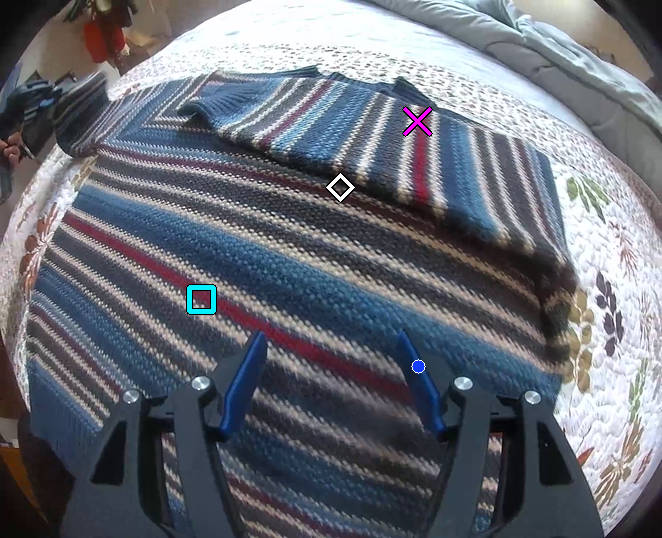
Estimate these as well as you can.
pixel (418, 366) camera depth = 8.7 centimeters
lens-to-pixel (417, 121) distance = 20.7 centimeters
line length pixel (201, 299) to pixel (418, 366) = 13.1 centimeters
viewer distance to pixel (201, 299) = 14.6 centimeters
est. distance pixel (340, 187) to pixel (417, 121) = 12.1 centimeters
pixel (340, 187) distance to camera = 17.4 centimeters
